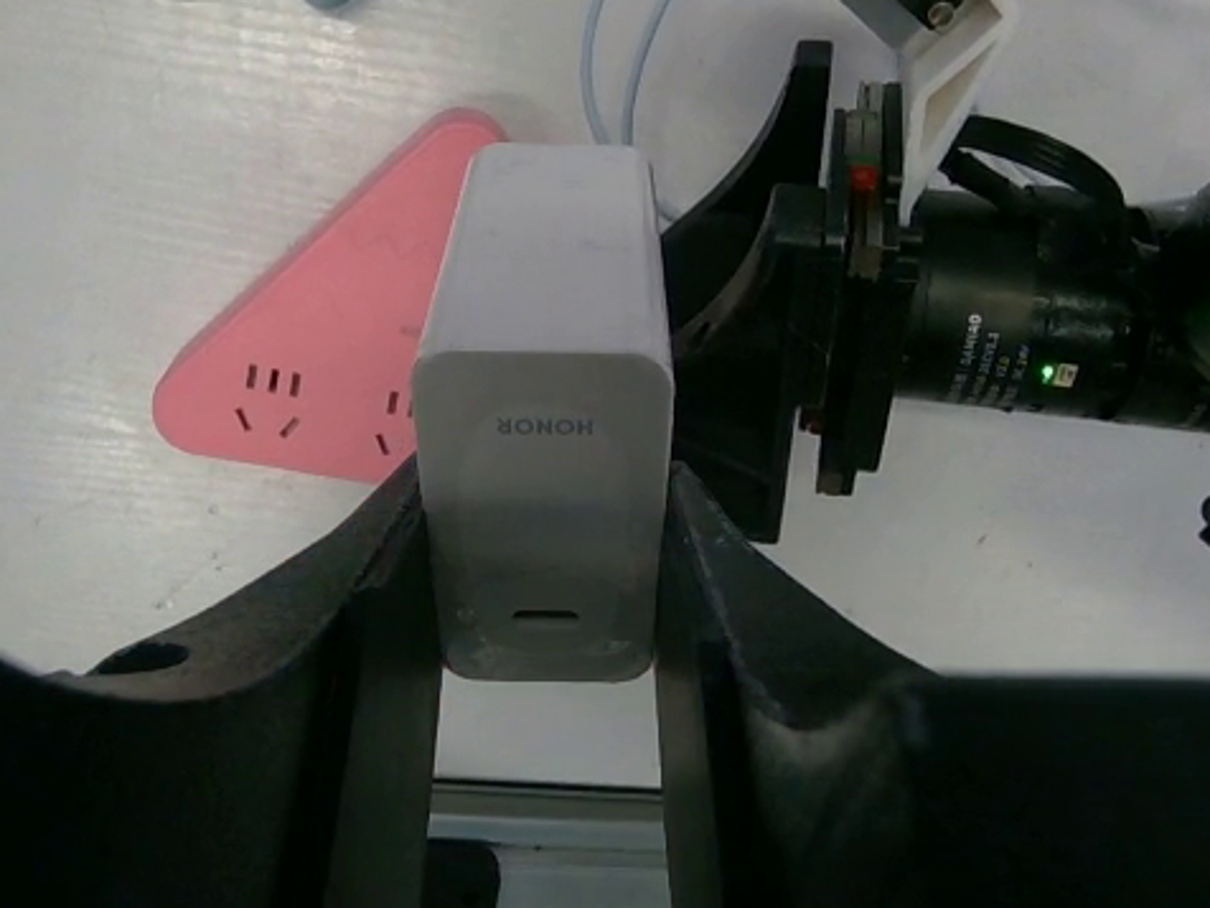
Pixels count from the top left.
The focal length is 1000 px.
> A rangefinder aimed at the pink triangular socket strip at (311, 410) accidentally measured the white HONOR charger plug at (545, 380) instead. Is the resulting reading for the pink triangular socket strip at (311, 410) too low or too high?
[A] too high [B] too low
B
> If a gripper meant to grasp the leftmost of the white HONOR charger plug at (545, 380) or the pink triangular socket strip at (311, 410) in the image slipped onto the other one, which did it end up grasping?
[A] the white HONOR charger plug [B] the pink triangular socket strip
A
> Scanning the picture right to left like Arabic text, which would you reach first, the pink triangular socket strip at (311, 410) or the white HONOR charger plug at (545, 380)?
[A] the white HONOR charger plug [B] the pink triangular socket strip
A
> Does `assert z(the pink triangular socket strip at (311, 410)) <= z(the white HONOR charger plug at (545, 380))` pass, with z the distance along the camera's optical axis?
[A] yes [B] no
B
